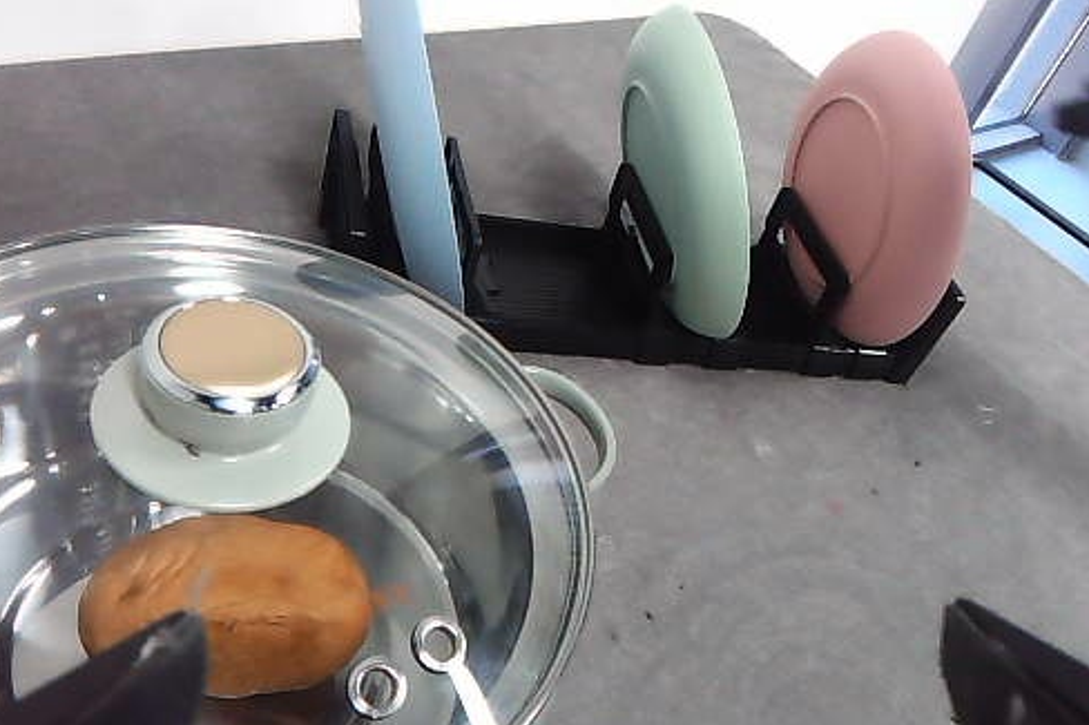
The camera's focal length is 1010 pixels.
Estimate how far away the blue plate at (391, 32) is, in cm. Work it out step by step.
Actual size ≈ 2.9 cm
Edges: (379, 131), (438, 120)
Size in pixels = √((438 − 379)² + (131 − 120)²) = 60 px
Distance = focal length × actual size / size in pixels = 1010 × 2.9 / 60 = 48.8 cm
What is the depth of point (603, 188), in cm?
79.9
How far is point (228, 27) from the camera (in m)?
0.770
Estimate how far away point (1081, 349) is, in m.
0.844
